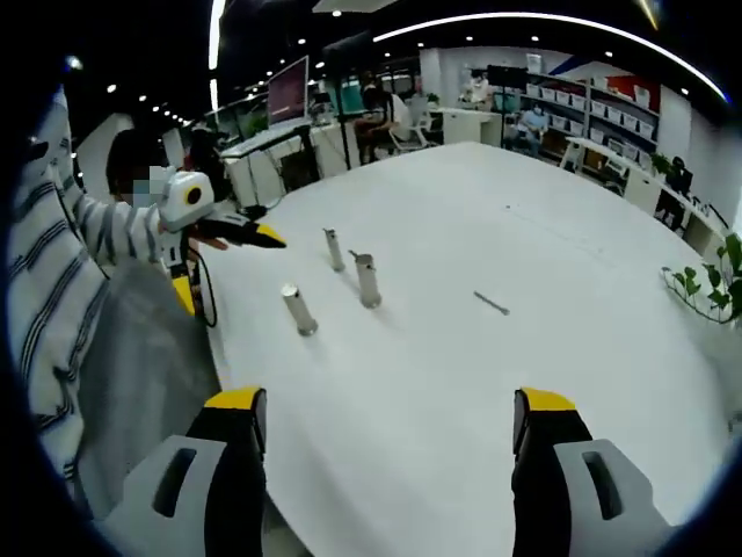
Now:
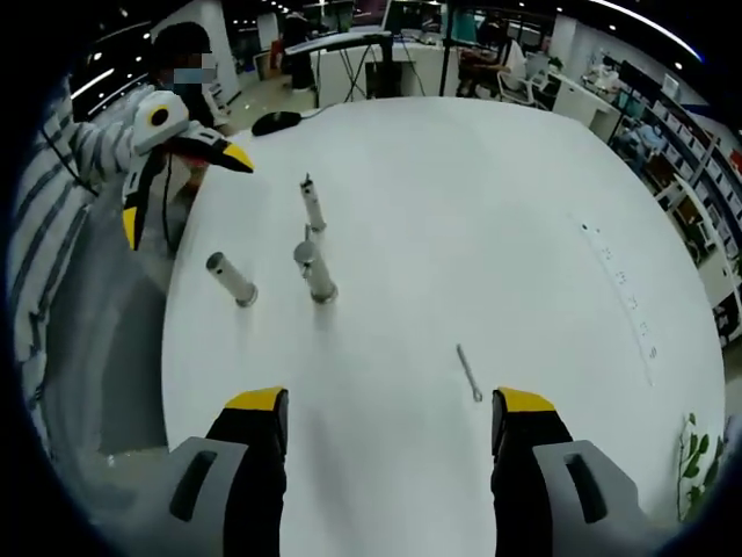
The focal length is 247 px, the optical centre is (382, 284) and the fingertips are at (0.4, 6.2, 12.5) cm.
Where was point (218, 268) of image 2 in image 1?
[294, 292]
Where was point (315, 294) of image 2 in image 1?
[371, 300]
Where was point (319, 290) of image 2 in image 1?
[374, 295]
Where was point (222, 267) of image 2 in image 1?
[297, 291]
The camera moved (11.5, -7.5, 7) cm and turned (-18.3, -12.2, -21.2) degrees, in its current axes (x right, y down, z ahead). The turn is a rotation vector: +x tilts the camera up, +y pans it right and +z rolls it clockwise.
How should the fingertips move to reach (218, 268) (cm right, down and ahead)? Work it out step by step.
In image 1: (294, 292)
Lens distortion: too large to triangulate
Depth by eye ≈ 17.0 cm
Right of the camera ≈ -13.4 cm
Down from the camera ≈ -1.3 cm
Offset = (right, down, depth) − fingertips = (-13.4, -1.3, 17.0) − (0.4, 6.2, 12.5) = (-13.8, -7.5, 4.5) cm
Between the fingers? no
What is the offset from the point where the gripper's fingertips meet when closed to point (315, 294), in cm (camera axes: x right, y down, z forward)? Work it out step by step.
In image 1: (371, 300)
Lens distortion: small
Corrected for the turn = (371, 300) rotated by (18.3, 12.2, 21.2) degrees = (433, 226)
Disparity in x = 433 − 315 = 118 px
Pixels from centre = 433 − 382 = 51 px
Depth = (focal length × move right − pixels from centre × move ahead) ÷ disparity = (247 × 11.5 − 51 × 7) ÷ 118 = (2840.5 − 357) ÷ 118 = 2483.5 ÷ 118 = 21.0 cm
Right of the camera = (x − centre x) × depth ÷ focal length = (315 − 382) × 21.0 ÷ 247 = -5.7 cm
Down from the camera = (y − centre y) × depth ÷ focal length = (294 − 284) × 21.0 ÷ 247 = 0.9 cm
Offset = (right, down, depth) − fingertips = (-5.7, 0.9, 21.0) − (0.4, 6.2, 12.5) = (-6.1, -5.3, 8.5) cm
Between the fingers? no
